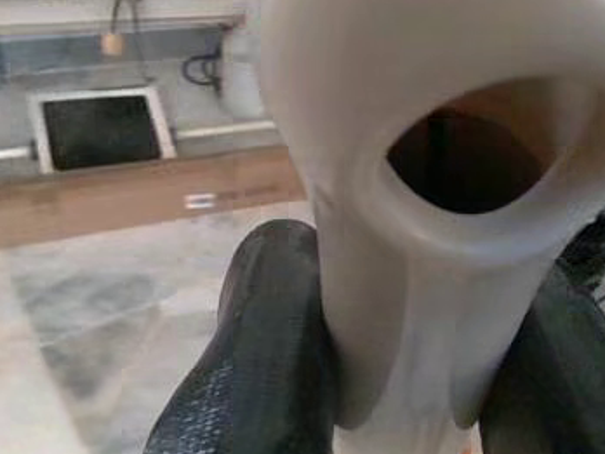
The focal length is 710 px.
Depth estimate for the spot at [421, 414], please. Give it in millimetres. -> Maybe 79 millimetres.
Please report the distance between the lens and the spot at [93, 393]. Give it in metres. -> About 1.005 metres from the camera.
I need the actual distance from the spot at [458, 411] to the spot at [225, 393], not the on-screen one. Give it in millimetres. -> approx 30 millimetres
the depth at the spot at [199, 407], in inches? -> Roughly 2.5 inches.
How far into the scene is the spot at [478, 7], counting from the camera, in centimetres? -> Roughly 5.6 centimetres.
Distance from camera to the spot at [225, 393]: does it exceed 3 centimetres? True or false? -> true
